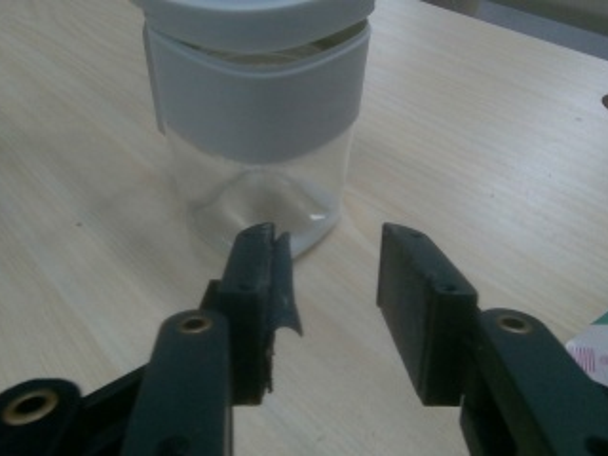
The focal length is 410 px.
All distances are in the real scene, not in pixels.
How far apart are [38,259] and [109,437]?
17.3 cm

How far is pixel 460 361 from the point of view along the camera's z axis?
0.07 m

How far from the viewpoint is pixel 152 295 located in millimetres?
189

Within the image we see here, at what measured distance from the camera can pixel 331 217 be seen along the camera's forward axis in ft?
0.74

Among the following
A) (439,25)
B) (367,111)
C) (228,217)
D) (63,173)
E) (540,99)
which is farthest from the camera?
(439,25)

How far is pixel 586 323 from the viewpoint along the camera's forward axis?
195mm

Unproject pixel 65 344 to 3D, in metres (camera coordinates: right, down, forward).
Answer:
(-0.100, 0.049, 0.170)

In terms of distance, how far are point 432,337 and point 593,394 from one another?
0.083 ft

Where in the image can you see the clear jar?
[255,143]

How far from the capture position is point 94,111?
0.955 ft

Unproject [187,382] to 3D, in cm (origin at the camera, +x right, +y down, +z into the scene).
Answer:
(-1.6, 2.1, 5.6)

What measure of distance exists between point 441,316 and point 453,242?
0.531ft

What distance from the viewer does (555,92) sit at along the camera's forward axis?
35.6cm

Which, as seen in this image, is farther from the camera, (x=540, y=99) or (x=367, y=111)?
(x=540, y=99)

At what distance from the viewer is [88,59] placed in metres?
0.34

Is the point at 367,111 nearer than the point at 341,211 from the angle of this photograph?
No

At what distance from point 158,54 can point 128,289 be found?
106 mm

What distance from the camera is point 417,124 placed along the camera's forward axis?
1.002 ft
